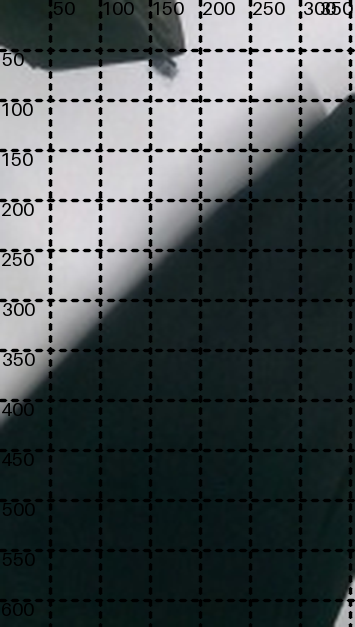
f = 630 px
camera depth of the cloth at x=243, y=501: 27 cm.
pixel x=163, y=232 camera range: 23 cm.
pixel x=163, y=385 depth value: 22 cm.
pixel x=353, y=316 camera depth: 31 cm.
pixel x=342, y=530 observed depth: 33 cm.
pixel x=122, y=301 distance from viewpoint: 22 cm.
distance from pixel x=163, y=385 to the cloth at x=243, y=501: 8 cm.
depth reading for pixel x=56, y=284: 20 cm.
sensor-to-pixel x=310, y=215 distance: 26 cm.
